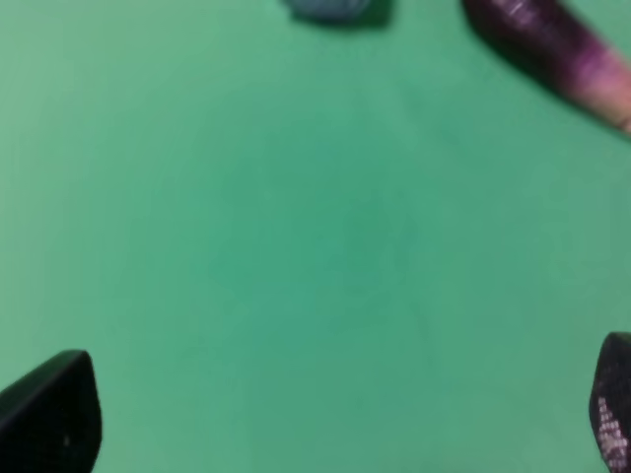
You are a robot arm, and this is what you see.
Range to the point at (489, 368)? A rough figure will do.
13 inches
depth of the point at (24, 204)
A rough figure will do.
15 inches
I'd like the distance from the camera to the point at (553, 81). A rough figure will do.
14 inches
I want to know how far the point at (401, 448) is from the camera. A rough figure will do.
13 inches
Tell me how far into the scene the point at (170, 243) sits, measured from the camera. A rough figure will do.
14 inches
